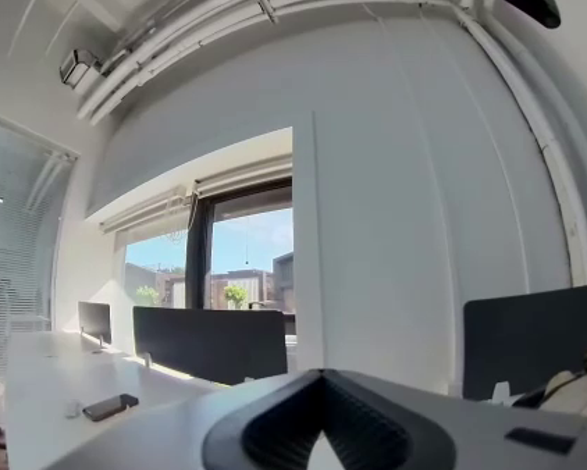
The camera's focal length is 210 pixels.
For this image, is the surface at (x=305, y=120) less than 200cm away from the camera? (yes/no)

yes

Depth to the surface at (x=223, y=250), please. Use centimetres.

The depth of the surface at (x=223, y=250) is 125.1cm.

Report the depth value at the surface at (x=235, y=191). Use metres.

The surface at (x=235, y=191) sits 1.279m from the camera.

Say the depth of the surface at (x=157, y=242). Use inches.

From the viewpoint of this photo, the surface at (x=157, y=242) is 57.5in away.

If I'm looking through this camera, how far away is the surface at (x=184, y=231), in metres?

The range from the camera to the surface at (x=184, y=231) is 1.347m.

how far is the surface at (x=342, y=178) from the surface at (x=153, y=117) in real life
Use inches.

Taking depth into account, the surface at (x=153, y=117) and the surface at (x=342, y=178) are 69.2in apart.

